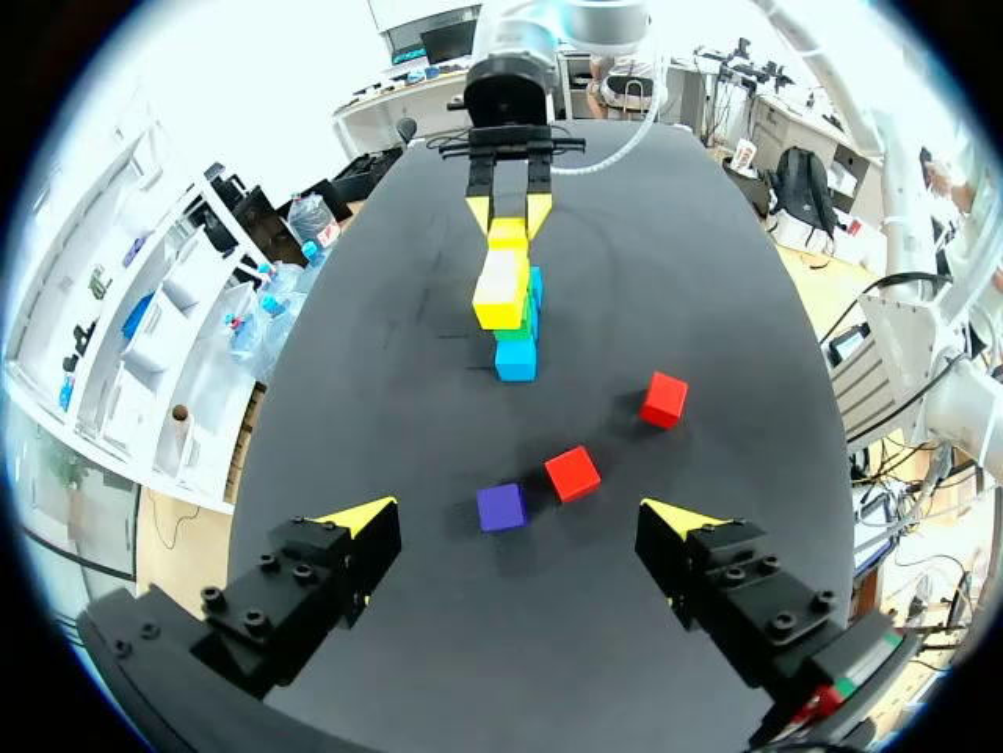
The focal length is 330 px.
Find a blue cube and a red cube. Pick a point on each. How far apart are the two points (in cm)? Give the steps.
Blue cube: pixel (513, 353), depth ≈ 27.3 cm
Red cube: pixel (572, 471), depth ≈ 22.5 cm
Difference across the image ≈ 9.6 cm
Depth difference = 27.3 − 22.5 = 4.8 cm
Straight-line distance = √(difference across the image² + depth difference²) = √(9.6² + 4.8²) = 10.7 cm
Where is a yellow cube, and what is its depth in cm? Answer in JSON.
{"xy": [499, 294], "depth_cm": 22.8}
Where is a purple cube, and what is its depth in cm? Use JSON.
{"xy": [499, 502], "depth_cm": 22.1}
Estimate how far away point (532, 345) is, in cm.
28.2
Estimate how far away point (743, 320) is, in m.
0.288
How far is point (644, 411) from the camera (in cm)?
24.8
